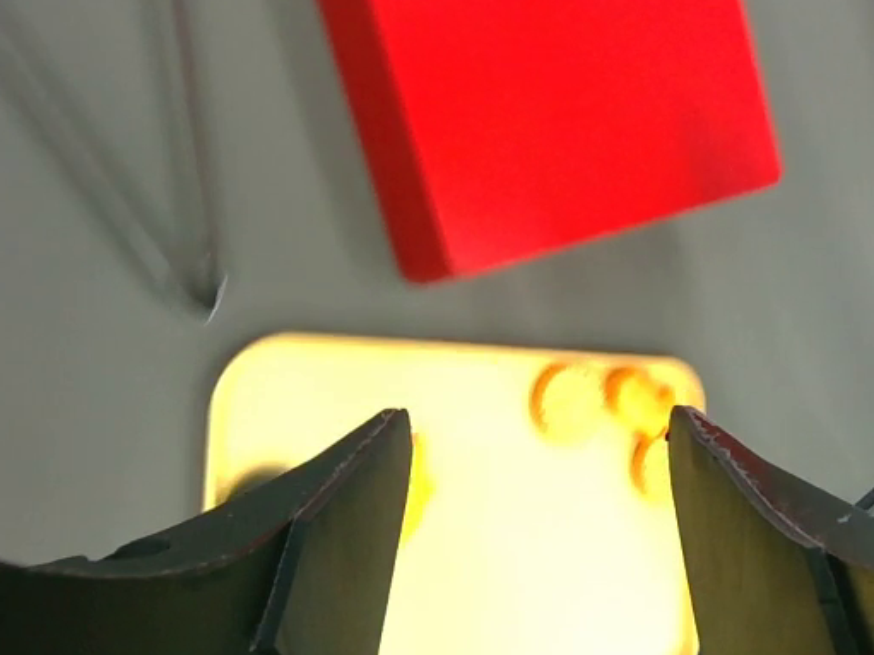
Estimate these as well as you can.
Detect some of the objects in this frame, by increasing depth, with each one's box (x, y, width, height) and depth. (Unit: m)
yellow round object: [530, 363, 74, 82], 0.406 m
yellow round object: [605, 366, 72, 72], 0.430 m
yellow round object: [631, 436, 39, 63], 0.437 m

